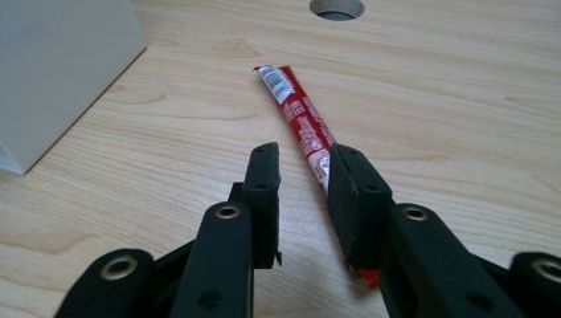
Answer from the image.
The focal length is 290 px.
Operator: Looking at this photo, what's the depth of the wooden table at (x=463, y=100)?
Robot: 7.4 inches.
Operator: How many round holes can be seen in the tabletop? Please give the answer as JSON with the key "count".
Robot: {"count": 1}
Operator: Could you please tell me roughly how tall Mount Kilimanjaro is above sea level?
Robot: Mount Kilimanjaro rises about 5,895 metres above sea level.
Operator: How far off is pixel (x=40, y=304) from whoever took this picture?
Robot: 4.7 inches.
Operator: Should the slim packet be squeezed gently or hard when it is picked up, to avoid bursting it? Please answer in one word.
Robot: Gently
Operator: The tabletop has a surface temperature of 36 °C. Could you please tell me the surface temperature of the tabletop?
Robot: It is 36 °C.
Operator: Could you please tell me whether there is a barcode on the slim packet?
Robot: Yes, there is.
